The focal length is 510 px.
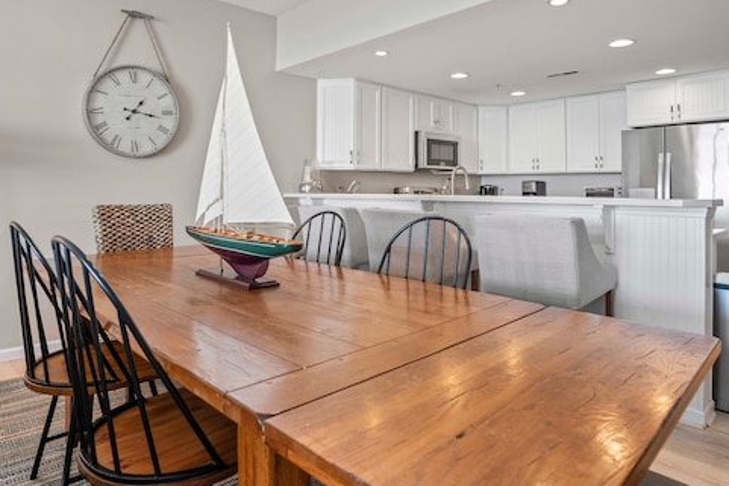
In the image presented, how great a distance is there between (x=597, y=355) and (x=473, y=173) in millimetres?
5450

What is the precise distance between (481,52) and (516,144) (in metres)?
2.39

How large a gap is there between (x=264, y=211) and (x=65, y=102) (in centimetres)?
236

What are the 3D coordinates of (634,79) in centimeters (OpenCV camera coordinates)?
(253, -153, 493)

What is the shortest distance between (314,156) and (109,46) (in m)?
1.94

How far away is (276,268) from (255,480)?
4.69ft

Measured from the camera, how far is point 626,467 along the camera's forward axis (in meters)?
0.65

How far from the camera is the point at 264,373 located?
97 centimetres

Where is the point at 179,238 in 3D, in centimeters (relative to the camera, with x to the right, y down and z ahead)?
(-145, -3, 397)

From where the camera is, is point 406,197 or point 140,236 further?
point 406,197

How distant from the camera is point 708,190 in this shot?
4671 millimetres

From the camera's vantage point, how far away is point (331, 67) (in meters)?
4.44

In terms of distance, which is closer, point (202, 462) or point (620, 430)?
point (620, 430)

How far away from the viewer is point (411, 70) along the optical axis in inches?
179

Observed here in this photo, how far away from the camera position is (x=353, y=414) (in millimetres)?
796

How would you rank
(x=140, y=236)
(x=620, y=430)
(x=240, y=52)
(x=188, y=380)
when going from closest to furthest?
(x=620, y=430) → (x=188, y=380) → (x=140, y=236) → (x=240, y=52)

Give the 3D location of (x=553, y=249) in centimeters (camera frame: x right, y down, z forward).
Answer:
(83, 3, 227)

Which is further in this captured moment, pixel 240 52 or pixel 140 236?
pixel 240 52

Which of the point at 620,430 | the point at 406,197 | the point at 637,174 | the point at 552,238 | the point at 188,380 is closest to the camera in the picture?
the point at 620,430

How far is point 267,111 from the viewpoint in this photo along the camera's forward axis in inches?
178

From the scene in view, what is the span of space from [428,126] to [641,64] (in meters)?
2.05

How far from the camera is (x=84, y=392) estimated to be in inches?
45.1

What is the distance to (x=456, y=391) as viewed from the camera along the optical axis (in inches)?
34.9
